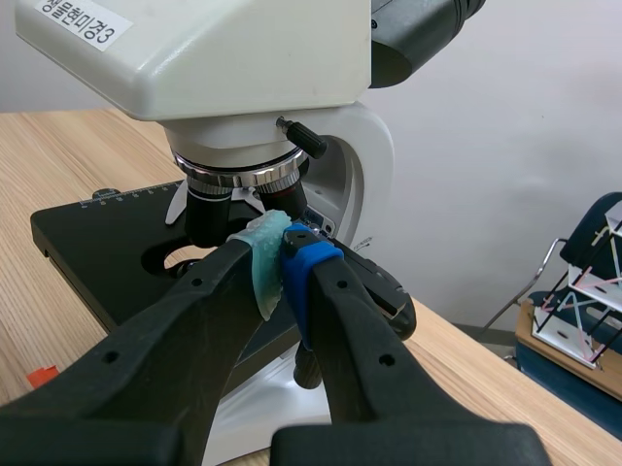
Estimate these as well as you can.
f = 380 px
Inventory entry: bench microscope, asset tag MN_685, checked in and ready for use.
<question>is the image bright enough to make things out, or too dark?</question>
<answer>Bright enough</answer>
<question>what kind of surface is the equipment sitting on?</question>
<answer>A light wood-grain tabletop</answer>
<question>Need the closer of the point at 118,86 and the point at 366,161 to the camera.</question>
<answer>The point at 118,86</answer>
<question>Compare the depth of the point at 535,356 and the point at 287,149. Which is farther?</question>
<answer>The point at 535,356</answer>
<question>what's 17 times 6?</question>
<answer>It's 102</answer>
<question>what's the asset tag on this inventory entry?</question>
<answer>The asset tag is MN_685.</answer>
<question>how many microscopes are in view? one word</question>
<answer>One</answer>
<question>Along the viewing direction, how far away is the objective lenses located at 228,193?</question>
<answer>~7.6 inches</answer>
